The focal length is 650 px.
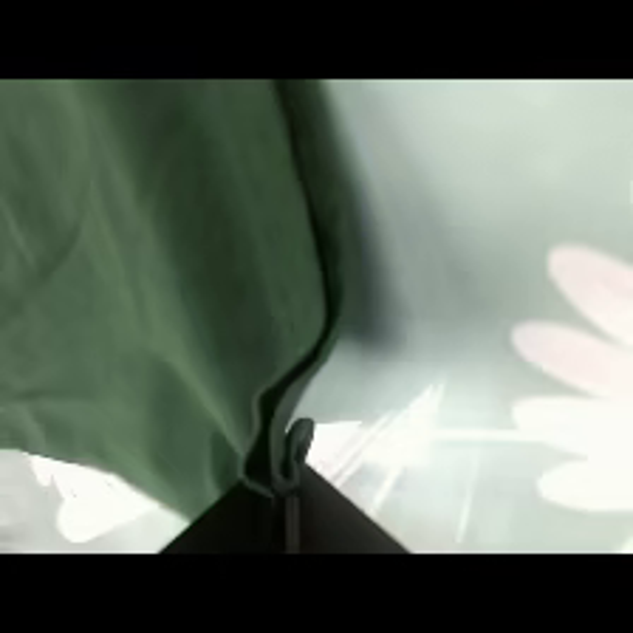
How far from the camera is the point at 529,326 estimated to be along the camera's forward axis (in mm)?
152

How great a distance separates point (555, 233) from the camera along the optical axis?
13.7 cm

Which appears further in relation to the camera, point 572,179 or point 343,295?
point 343,295

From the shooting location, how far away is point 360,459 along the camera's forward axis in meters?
0.214

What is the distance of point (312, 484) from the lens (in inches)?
6.75

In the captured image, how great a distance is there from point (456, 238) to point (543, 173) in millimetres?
25

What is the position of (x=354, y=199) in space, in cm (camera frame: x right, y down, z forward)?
(2.0, -3.8, 16.2)

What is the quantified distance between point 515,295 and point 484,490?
0.217 feet

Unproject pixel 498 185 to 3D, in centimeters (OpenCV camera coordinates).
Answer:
(4.8, -3.6, 13.8)

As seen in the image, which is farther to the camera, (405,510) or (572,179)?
(405,510)

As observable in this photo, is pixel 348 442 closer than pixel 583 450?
No

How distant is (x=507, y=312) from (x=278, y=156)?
6.9 cm

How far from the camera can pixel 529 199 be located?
136 mm

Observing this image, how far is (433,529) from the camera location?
210mm

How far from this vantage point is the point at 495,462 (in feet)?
0.593

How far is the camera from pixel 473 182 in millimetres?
141

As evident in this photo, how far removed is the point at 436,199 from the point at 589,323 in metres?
0.044

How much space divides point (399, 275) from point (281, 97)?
0.174 ft

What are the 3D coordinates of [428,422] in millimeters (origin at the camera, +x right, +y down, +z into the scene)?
(44, 21, 188)

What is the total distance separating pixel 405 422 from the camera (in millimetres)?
193

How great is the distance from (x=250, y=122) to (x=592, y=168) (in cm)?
8.2
